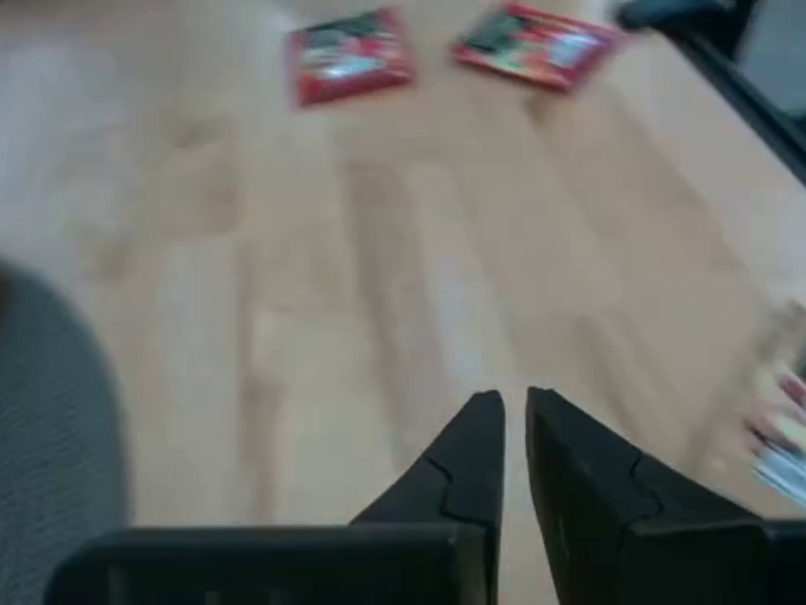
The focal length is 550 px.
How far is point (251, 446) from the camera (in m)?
0.173
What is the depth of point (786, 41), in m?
0.280
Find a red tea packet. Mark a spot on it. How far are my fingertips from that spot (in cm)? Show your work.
Where the fingertips would meet: pixel (510, 402), depth ≈ 11.0 cm
Red tea packet: pixel (348, 59), depth ≈ 29.5 cm
Ahead = object depth − fingertip depth = 29.5 − 11.0 = 18.5 cm
Right of the fingertips ≈ -7.1 cm
Down from the fingertips ≈ -15.4 cm
Total distance = √(ahead² + right² + down²) = √(18.5² + (-7.1)² + (-15.4)²) = 25.1 cm
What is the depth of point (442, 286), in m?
0.204
